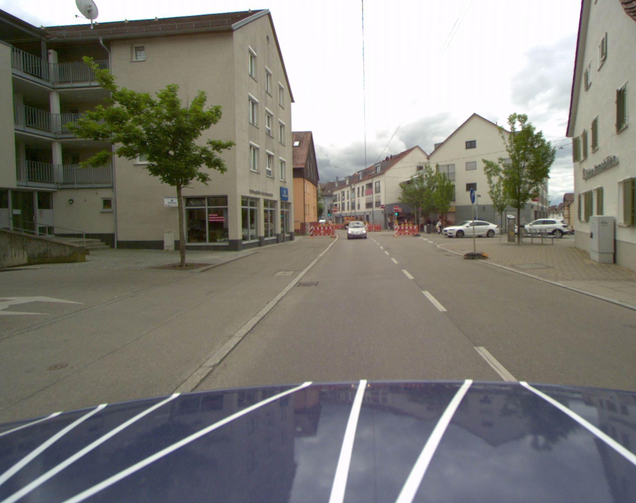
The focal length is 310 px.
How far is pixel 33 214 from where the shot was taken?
65.2 feet

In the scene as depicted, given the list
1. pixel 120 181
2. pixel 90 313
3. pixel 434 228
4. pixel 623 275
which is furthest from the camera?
pixel 434 228

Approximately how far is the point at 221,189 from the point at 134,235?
5444 mm

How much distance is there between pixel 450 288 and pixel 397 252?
9660mm

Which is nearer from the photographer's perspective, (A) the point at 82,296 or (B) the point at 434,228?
(A) the point at 82,296

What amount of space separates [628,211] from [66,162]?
2714 centimetres

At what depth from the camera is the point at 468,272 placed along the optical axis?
10.1 metres

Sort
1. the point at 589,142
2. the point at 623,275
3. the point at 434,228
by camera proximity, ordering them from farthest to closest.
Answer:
the point at 434,228 > the point at 589,142 > the point at 623,275

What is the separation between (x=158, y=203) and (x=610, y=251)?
63.5 ft

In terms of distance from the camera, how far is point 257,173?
750 inches

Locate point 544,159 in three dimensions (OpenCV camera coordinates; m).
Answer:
(11.84, -4.73, 14.29)

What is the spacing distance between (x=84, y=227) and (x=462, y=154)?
3860 cm

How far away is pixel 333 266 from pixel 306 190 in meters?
27.4

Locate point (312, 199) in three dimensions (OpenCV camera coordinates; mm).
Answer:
(-339, -7022, 41997)

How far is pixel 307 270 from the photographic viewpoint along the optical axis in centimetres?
1125

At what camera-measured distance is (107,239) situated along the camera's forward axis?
735 inches

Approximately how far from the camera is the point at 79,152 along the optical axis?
67.5ft

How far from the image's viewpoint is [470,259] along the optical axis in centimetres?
1285

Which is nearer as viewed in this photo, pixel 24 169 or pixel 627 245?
pixel 627 245

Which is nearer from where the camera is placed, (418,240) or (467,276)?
(467,276)

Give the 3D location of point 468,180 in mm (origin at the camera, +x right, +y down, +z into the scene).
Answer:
(19936, -9304, 37804)

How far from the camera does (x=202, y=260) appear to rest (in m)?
14.1

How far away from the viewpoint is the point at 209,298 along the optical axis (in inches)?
298
